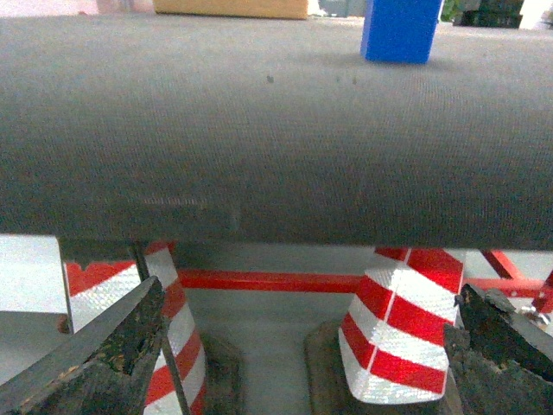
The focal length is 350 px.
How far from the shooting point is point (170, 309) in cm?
56.8

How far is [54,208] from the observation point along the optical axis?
0.503 feet

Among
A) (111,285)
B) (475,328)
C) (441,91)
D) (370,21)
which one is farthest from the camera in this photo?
(111,285)

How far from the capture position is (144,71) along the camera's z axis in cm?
19.5

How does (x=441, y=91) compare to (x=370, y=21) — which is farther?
(x=370, y=21)

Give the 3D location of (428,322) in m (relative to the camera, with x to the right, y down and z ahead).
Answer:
(0.262, 0.195, 0.637)

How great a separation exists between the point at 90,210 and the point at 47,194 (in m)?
0.018

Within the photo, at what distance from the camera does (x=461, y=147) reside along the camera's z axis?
151mm

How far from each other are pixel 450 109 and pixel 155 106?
0.455 feet

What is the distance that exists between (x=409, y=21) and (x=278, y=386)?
84.3cm

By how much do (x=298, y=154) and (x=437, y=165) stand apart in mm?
60

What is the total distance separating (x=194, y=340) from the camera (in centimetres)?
68.5

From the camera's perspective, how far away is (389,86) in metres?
0.182

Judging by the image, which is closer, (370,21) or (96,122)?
(96,122)

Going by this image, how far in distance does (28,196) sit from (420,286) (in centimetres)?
58.7

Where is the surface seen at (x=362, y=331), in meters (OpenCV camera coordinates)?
(0.160, 0.239, 0.718)

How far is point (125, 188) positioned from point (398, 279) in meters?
0.542

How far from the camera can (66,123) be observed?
154 millimetres

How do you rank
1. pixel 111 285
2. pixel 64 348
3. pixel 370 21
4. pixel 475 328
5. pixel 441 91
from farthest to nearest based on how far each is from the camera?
pixel 111 285, pixel 370 21, pixel 441 91, pixel 475 328, pixel 64 348

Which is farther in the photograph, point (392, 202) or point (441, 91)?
point (441, 91)

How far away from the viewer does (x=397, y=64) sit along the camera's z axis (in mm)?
223

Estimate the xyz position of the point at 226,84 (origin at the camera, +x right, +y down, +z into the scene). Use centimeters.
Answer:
(-3.0, -6.7, 17.9)

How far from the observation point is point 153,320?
9.3 centimetres
